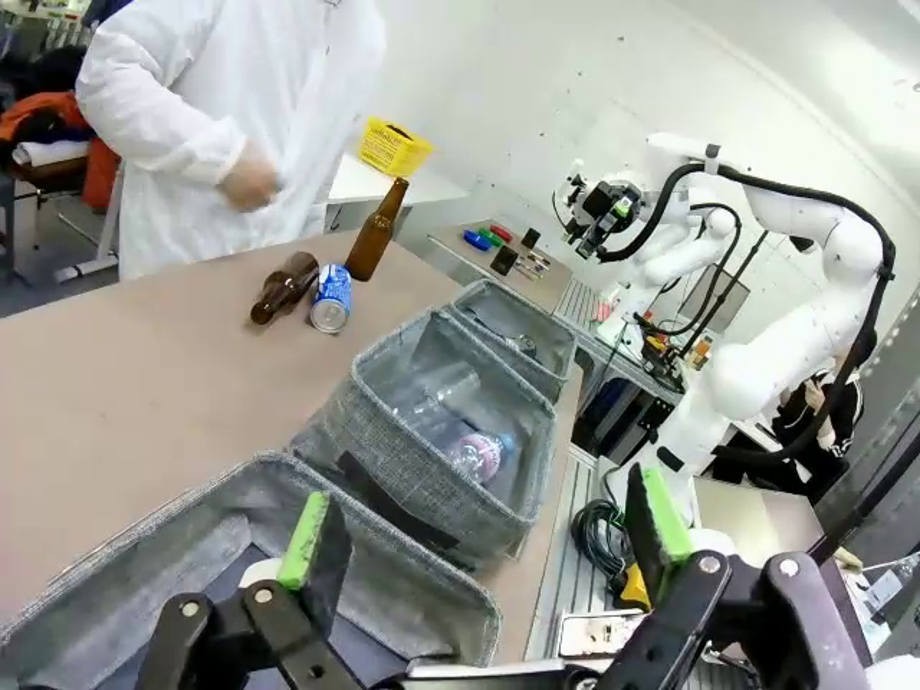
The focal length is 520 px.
Q: Estimate the distance from the camera to the blue can.
A: Close to 69.1 cm.
Q: Before I do anything, I need to know how wide the blue can is.
A: About 5.2 cm across.
